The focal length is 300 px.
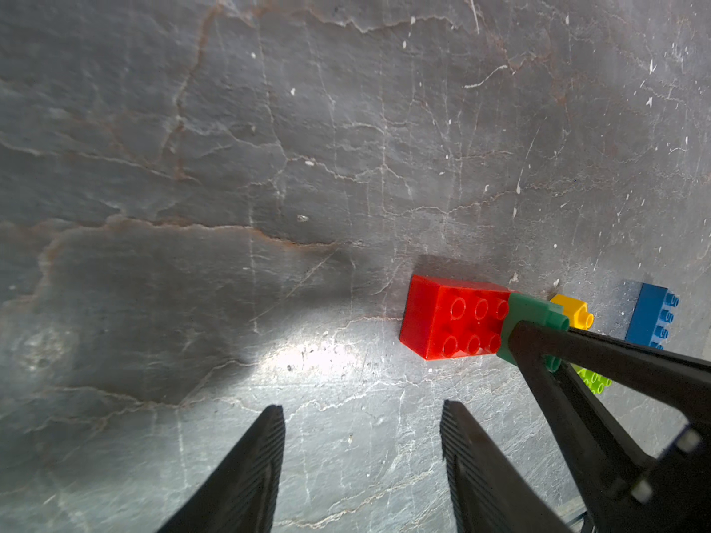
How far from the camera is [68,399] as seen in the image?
88 mm

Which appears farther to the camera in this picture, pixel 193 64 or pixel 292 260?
pixel 292 260

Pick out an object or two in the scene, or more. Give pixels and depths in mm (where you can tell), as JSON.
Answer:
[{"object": "blue brick", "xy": [649, 318], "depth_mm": 291}, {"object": "dark-green brick", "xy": [532, 312], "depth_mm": 141}, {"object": "yellow brick", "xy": [573, 310]}, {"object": "red brick", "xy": [451, 318], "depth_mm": 134}]

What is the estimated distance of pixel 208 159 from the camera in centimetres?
9.2

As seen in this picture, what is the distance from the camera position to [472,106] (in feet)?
0.461

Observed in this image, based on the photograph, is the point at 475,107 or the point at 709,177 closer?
the point at 475,107

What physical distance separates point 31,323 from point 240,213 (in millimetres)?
59

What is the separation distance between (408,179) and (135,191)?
0.098m

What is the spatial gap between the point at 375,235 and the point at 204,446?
9.8 cm

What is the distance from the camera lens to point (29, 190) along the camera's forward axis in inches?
2.97

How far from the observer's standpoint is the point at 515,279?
18.6cm

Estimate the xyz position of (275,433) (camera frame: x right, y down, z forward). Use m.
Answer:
(-0.024, 0.046, 0.091)

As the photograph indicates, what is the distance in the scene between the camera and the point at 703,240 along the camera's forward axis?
38.5 cm

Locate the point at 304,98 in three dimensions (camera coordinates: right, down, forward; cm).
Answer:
(-1.8, -5.5, 10.3)

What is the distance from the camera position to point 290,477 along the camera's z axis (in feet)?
0.429

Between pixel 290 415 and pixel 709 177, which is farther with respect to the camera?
pixel 709 177

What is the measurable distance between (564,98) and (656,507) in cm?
18.8

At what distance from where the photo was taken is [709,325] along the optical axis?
1.637 ft
